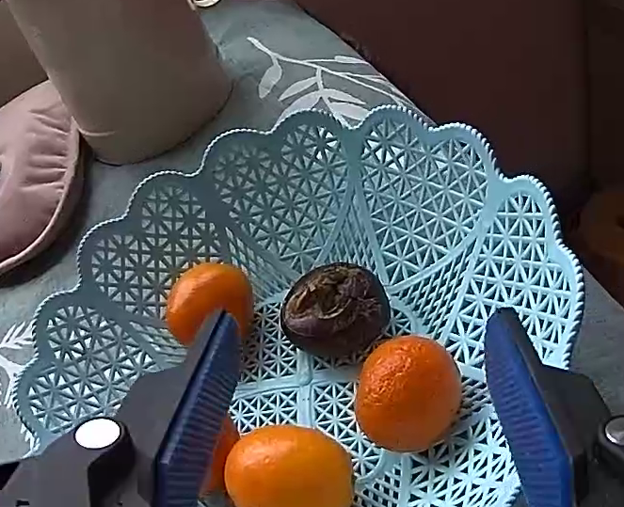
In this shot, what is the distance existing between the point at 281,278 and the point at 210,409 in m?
0.172

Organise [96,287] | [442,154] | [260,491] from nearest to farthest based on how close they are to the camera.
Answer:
[260,491] < [442,154] < [96,287]

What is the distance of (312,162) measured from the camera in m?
0.268

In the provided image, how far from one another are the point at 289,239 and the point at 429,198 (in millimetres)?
72

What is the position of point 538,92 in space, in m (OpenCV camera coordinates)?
(0.365, -0.255, 0.858)

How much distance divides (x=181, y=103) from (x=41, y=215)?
0.404 ft

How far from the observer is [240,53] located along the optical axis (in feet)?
1.474

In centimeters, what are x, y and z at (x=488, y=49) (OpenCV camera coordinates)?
(25.7, -29.4, 77.8)

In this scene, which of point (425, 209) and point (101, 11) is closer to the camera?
point (425, 209)

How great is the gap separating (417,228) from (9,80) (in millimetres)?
538

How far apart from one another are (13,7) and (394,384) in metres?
0.339

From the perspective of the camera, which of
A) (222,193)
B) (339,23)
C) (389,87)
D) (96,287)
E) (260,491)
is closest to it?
(260,491)

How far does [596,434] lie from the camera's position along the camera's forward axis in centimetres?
7.7

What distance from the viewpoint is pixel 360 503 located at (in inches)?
7.49

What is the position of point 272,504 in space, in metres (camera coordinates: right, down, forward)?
(-0.014, 0.082, 0.176)

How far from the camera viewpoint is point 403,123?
0.238 metres

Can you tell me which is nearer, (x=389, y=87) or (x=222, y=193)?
(x=222, y=193)

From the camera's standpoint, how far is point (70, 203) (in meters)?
0.359

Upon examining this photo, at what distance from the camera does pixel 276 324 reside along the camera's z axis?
0.852 feet

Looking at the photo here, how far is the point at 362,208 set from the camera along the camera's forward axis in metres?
0.261

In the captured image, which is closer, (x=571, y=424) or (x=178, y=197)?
(x=571, y=424)

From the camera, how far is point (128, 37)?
34.6 centimetres

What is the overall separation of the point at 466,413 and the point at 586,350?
5.2cm
